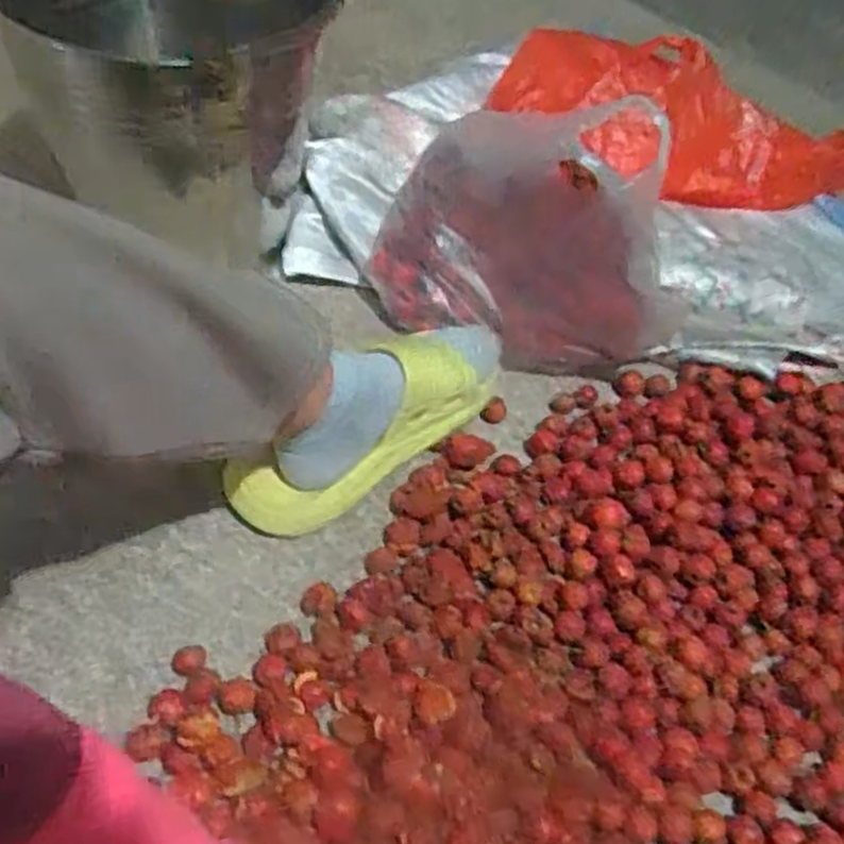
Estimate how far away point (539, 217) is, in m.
0.668
